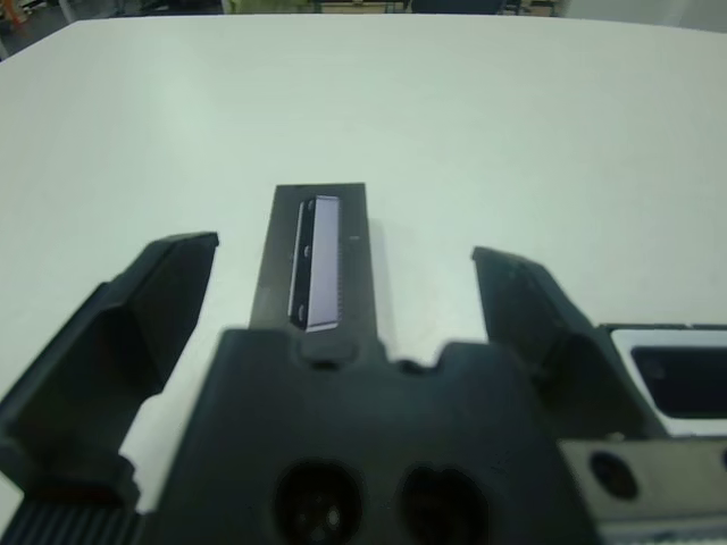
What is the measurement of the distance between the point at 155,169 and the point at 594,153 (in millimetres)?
336

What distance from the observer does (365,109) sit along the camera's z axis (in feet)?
1.016

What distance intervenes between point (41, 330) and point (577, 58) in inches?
21.16

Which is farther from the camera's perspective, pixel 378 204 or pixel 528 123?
pixel 528 123

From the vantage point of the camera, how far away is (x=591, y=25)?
0.451 m

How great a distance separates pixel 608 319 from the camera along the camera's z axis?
0.161 m

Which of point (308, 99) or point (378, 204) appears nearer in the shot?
point (378, 204)

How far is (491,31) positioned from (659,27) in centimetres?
25.6

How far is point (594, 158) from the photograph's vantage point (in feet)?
0.808

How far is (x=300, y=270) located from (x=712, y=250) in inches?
9.27

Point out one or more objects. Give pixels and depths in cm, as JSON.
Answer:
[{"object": "flat black rectangular lid", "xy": [319, 256], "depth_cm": 16.3}]

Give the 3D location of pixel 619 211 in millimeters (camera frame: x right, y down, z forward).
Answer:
(174, -39, 210)

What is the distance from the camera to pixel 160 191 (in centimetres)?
24.2

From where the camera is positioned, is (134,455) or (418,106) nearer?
(134,455)

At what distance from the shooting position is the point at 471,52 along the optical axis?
1.278 feet

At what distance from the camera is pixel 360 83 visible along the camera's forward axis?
0.346 m

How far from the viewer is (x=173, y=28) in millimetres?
499

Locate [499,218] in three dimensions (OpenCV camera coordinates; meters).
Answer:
(0.097, -0.035, 0.209)
